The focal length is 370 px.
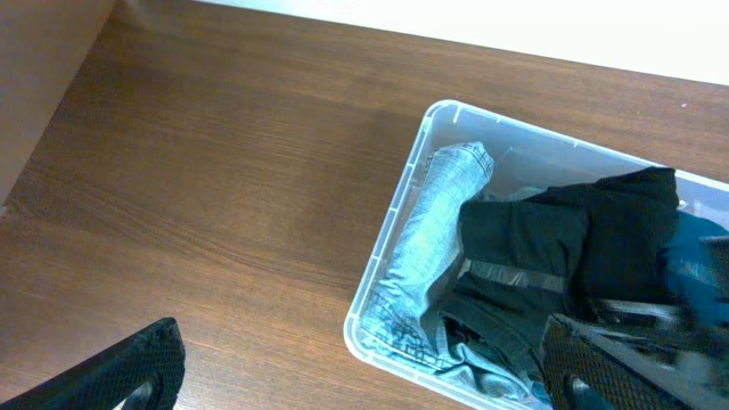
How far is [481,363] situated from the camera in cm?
32.9

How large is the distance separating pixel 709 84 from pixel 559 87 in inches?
8.42

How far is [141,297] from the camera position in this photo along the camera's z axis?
48.2cm

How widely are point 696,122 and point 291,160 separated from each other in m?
0.58

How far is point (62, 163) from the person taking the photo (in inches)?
21.66

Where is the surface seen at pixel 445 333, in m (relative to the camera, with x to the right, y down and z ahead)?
(0.075, 0.119, 0.346)

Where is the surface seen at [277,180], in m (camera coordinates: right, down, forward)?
(-0.126, -0.036, 0.524)

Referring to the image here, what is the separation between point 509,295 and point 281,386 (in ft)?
0.95

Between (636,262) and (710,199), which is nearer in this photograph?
(636,262)

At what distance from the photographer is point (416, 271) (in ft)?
1.17

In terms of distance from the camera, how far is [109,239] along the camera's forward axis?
509mm

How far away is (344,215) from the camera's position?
50.3 cm

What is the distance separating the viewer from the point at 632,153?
510 millimetres

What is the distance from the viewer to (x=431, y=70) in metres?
0.57

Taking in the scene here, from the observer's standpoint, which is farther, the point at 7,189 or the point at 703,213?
the point at 7,189

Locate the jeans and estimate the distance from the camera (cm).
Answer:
(439, 228), 36.6 cm

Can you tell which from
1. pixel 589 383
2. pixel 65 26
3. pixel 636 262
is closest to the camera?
pixel 589 383

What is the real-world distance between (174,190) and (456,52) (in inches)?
18.52
